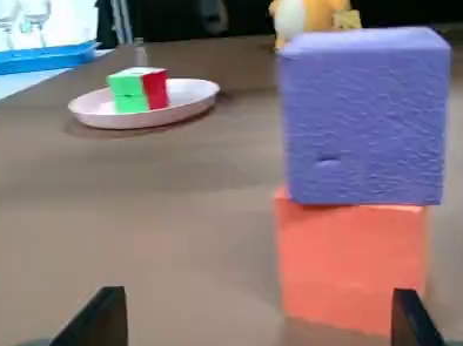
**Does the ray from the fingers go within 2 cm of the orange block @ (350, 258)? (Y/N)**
N

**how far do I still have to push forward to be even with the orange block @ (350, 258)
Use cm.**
3.5

